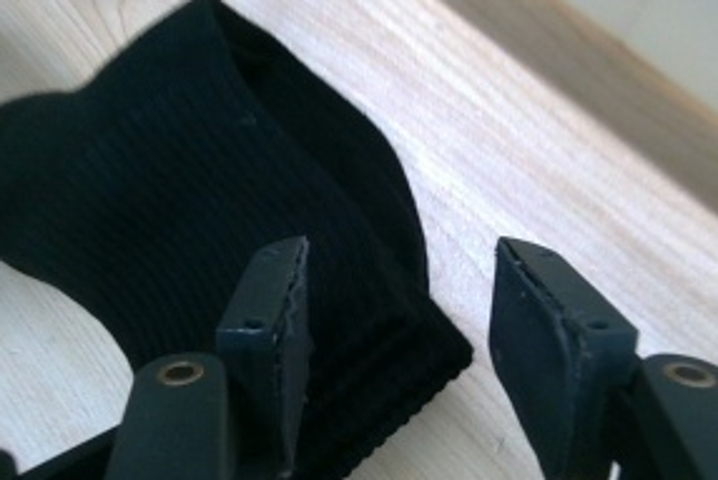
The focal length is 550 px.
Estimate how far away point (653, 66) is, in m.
0.16
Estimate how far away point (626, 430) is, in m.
0.07
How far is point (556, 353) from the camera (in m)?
0.08
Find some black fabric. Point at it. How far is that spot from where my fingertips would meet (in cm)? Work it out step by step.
Where the fingertips would meet: pixel (398, 277), depth ≈ 11.2 cm
Black fabric: pixel (124, 182), depth ≈ 13.7 cm
Ahead = object depth − fingertip depth = 13.7 − 11.2 = 2.5 cm
Right of the fingertips ≈ -6.7 cm
Down from the fingertips ≈ -2.3 cm
Distance = √(ahead² + right² + down²) = √(2.5² + (-6.7)² + (-2.3)²) = 7.5 cm
